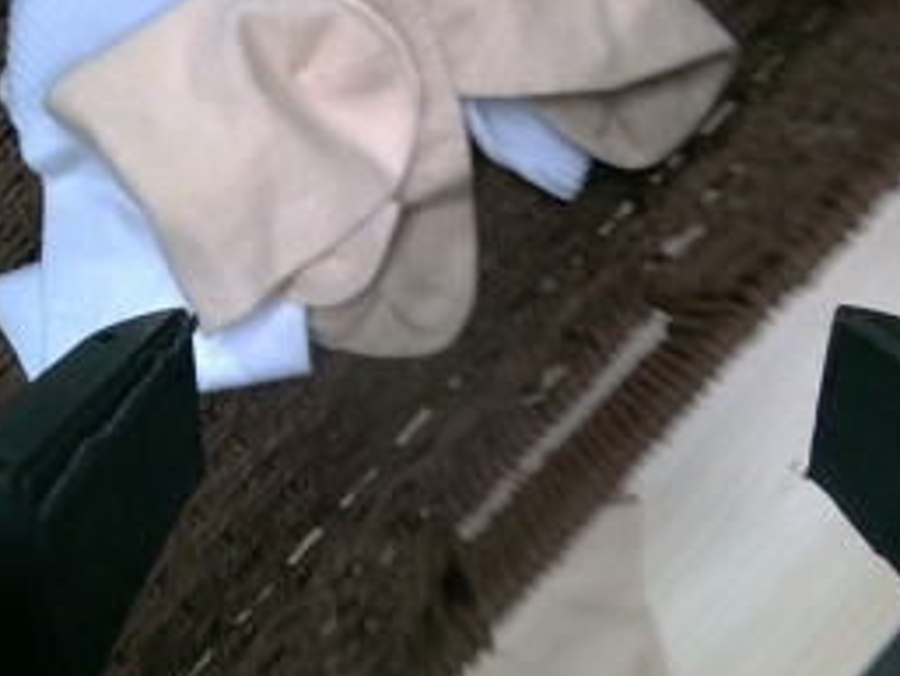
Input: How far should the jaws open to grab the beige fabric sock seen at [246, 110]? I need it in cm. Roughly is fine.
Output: Just about 8 centimetres.
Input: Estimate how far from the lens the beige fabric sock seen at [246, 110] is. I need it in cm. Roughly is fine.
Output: Its depth is about 20 centimetres.
